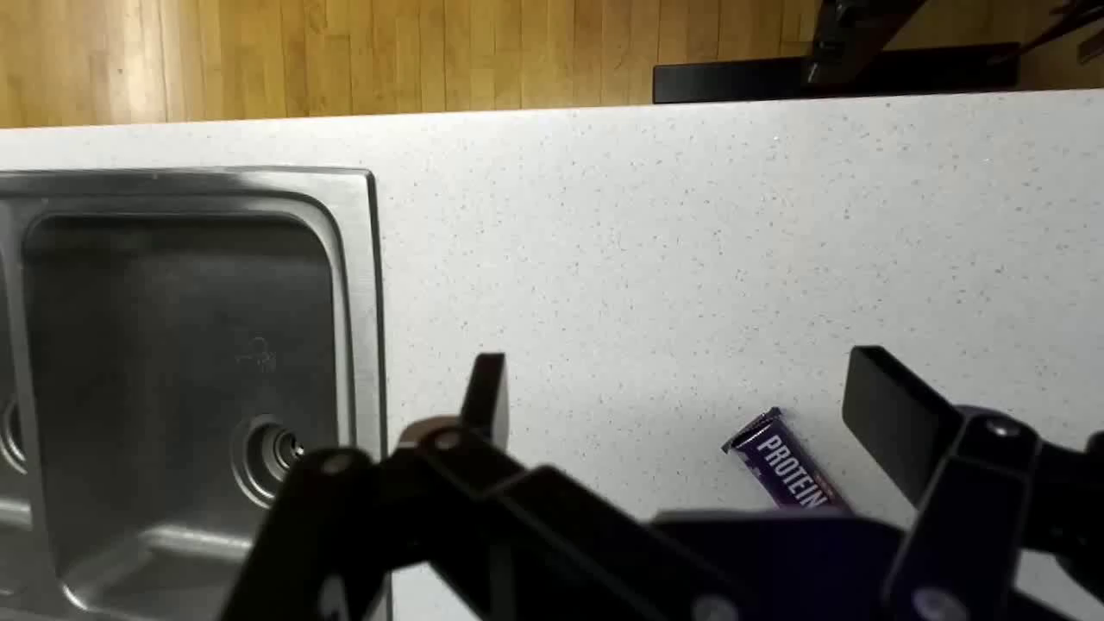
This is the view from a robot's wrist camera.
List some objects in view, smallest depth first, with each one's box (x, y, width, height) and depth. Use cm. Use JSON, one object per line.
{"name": "purple protein bar", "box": [722, 407, 128, 104], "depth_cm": 44.4}
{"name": "stainless steel sink", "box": [0, 169, 383, 450], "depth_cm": 73.4}
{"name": "black metal stand", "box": [653, 43, 366, 61], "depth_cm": 114.0}

